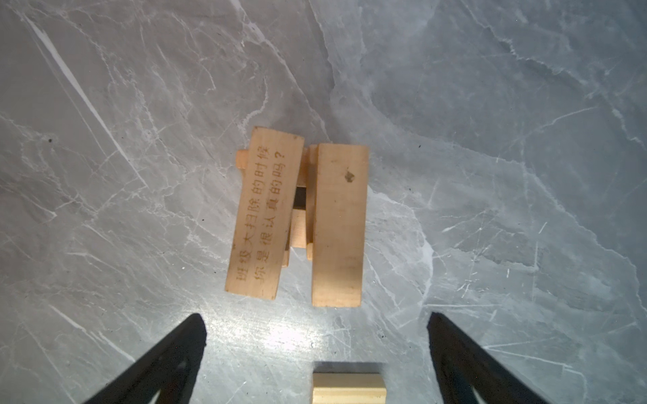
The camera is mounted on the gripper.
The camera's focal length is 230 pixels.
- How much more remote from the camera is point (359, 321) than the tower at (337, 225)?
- 0.08 m
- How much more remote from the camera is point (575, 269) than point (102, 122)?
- 0.04 m
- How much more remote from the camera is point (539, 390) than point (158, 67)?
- 0.04 m
